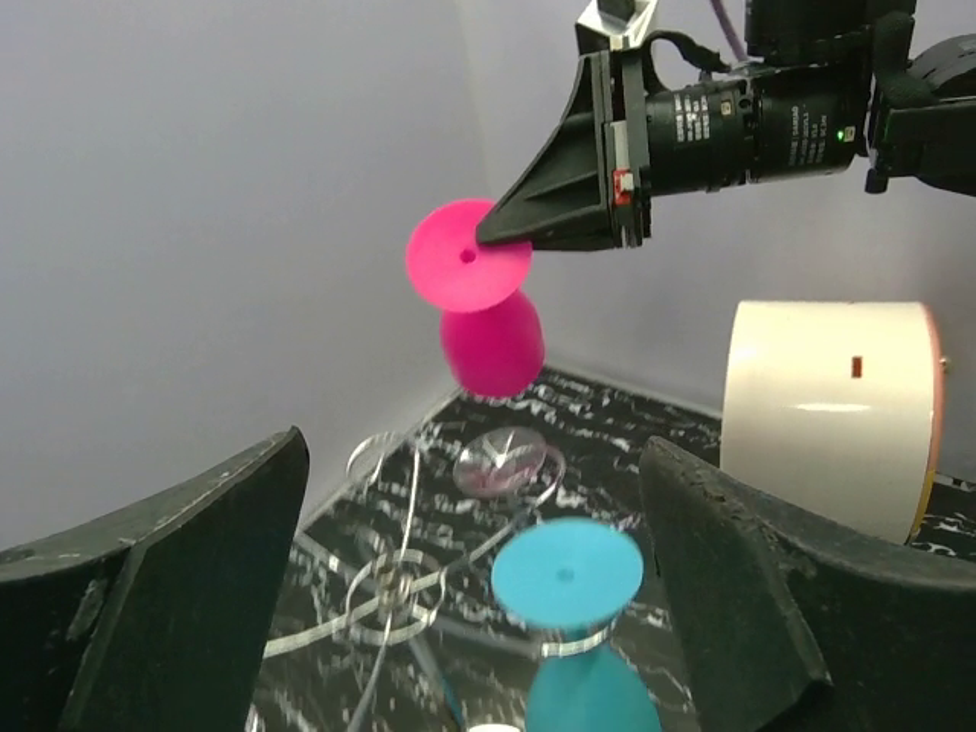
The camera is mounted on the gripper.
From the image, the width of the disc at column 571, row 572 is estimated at 7.3 cm.
